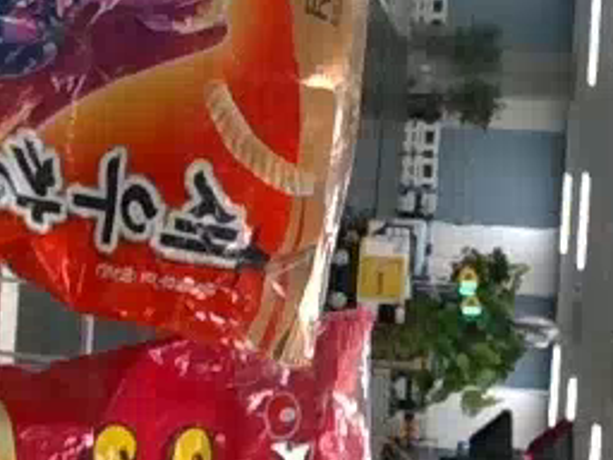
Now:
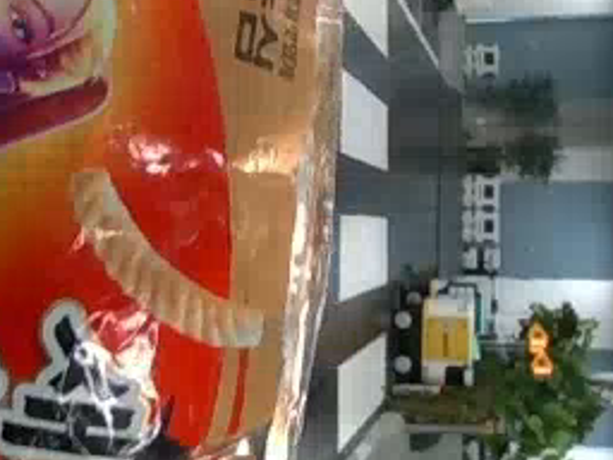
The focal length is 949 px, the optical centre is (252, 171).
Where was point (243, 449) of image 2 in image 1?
[300, 260]
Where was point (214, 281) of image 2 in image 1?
[288, 154]
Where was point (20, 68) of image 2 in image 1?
[172, 13]
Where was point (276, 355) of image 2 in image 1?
[321, 203]
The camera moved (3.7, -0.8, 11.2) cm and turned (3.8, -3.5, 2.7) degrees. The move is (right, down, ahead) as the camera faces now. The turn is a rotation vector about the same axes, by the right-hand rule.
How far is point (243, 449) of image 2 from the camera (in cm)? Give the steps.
Match in image 1: (300, 260)
Lens distortion: small
With the camera's turn undone = (300, 260) rotated by (-3.8, 3.5, -2.7) degrees = (365, 321)
Parallax in y = 321 − 449 = -128 px
Pixels from centre = 321 − 171 = 150 px
Depth = (focal length × move down − pixels from centre × move ahead) / parallax = (949 × (-0.8) − 150 × 11.2) / (-128) = (-759.2 − 1680) / (-128) = -2439.2 / (-128) = 19.1 cm
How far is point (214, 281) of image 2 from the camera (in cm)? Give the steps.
Match in image 1: (288, 154)
Lens distortion: small
With the camera's turn undone = (288, 154) rotated by (-3.8, 3.5, -2.7) degrees = (347, 214)
Parallax in x = 347 − 214 = 133 px
Pixels from centre = 347 − 252 = 95 px
Depth = (focal length × move right − pixels from centre × move ahead) / parallax = (949 × 3.7 − 95 × 11.2) / 133 = (3511.3 − 1064) / 133 = 2447.3 / 133 = 18.4 cm
